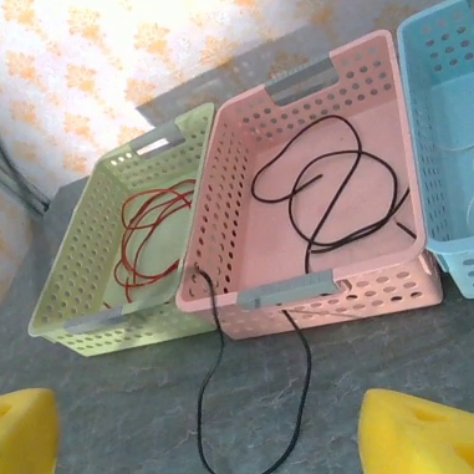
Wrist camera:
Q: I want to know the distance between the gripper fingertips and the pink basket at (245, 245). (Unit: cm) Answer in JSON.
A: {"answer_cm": 44.1}
